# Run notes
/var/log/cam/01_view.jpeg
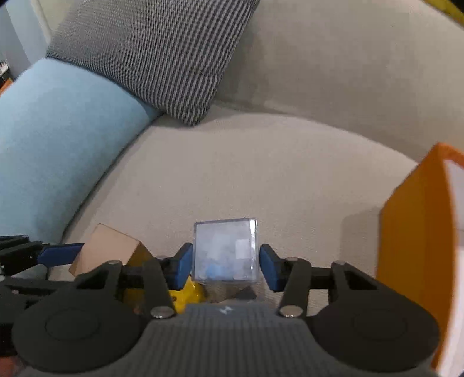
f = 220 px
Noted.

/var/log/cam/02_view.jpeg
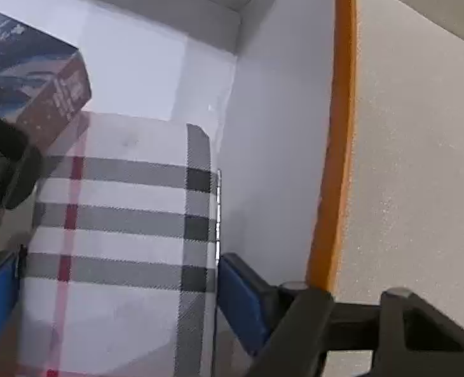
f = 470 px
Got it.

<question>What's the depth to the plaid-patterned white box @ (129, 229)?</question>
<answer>13.4 cm.</answer>
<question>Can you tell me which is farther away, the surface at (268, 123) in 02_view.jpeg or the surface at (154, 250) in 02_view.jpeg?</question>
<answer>The surface at (268, 123) in 02_view.jpeg.</answer>
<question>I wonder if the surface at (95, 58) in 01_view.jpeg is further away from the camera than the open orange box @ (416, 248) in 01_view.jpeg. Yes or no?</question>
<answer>Yes.</answer>
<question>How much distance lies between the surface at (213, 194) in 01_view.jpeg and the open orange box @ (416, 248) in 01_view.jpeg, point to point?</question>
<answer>21.3 cm.</answer>
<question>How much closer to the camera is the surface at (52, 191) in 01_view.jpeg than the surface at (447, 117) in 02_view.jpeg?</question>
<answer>13.3 cm.</answer>
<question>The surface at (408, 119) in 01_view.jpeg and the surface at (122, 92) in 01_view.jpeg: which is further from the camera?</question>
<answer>The surface at (122, 92) in 01_view.jpeg.</answer>
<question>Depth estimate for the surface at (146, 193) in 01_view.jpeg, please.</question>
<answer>26.5 cm.</answer>
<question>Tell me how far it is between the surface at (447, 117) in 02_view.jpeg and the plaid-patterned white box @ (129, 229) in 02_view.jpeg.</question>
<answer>30.7 cm.</answer>
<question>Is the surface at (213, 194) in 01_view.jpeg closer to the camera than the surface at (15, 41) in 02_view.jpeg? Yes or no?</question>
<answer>No.</answer>
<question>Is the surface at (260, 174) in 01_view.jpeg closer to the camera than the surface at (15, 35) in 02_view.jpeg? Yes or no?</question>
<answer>No.</answer>
